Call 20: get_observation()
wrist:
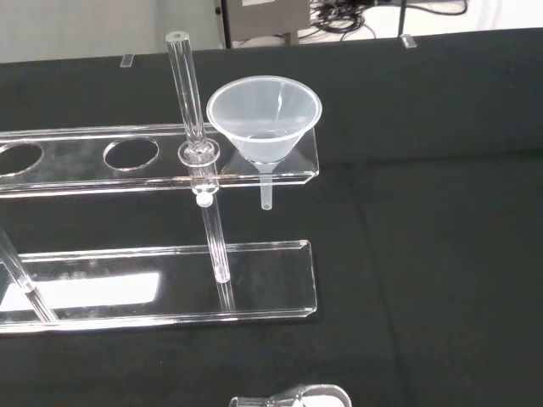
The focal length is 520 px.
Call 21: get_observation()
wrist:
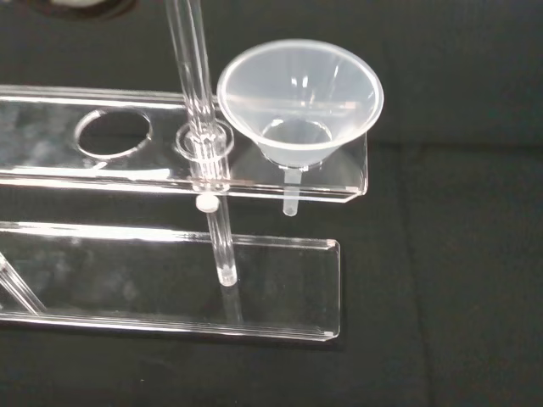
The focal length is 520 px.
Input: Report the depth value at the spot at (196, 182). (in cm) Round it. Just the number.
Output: 30
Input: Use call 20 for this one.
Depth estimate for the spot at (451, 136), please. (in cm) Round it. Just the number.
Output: 73
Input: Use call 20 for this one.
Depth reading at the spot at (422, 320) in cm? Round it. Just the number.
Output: 52
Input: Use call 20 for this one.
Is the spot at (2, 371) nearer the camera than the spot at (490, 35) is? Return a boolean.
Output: True
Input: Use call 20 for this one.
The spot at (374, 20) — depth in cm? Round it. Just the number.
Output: 229
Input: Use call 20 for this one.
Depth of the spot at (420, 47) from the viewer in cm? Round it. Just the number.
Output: 91
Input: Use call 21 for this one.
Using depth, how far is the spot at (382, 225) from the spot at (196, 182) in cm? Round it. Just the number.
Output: 25
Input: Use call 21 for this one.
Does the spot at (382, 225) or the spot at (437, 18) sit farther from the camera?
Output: spot at (437, 18)
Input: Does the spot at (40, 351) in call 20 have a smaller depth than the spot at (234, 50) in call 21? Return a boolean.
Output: True
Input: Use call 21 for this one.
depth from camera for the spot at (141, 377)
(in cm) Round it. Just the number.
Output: 41
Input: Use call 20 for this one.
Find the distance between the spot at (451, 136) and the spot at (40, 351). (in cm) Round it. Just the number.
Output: 58
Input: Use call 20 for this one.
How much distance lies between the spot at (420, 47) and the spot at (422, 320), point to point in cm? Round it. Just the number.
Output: 56
